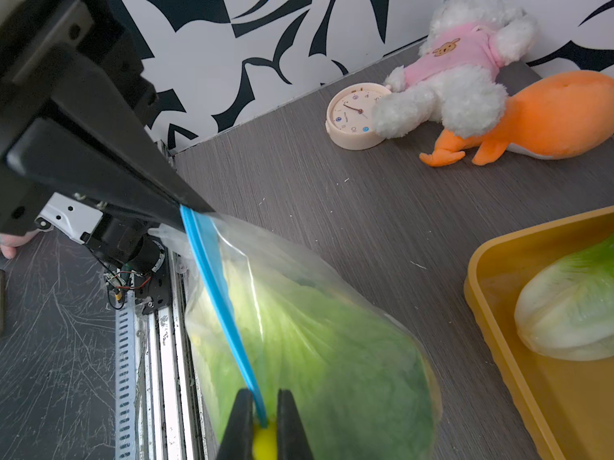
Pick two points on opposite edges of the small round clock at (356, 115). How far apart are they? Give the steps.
Real span ~ 13.3 cm
Opposite edges: (352, 149), (361, 83)
Apparent span = sqrt((361 - 352)**2 + (149 - 83)**2) = 67 px
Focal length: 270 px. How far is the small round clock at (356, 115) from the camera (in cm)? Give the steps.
Distance = focal length * real span / apparent span = 270 * 13.3 / 67 = 53.6 cm
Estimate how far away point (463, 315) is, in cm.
36.8
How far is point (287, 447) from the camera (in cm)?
6.8
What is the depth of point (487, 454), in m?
0.309
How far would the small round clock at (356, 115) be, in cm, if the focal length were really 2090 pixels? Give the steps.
Distance = focal length * real span / apparent span = 2090 * 13.3 / 67 = 414.9 cm
